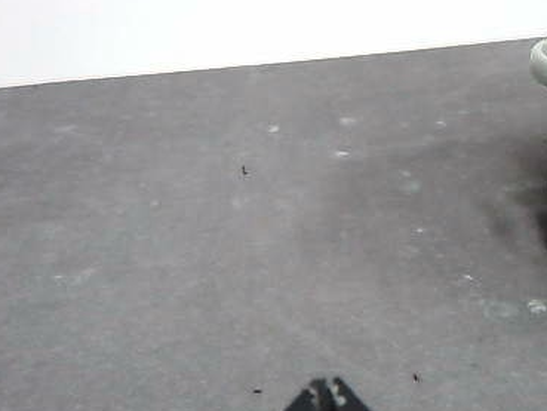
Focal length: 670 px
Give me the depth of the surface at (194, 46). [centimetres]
I'd estimate 76.8 cm.
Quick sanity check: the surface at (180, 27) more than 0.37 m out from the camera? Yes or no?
yes
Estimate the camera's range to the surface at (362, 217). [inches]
That's 17.4 in.
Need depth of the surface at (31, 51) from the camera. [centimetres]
Looks like 75.6 cm.
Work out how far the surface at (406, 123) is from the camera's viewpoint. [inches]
Estimated at 22.9 in.
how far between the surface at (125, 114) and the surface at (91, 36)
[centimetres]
That's roughly 14.6 cm.
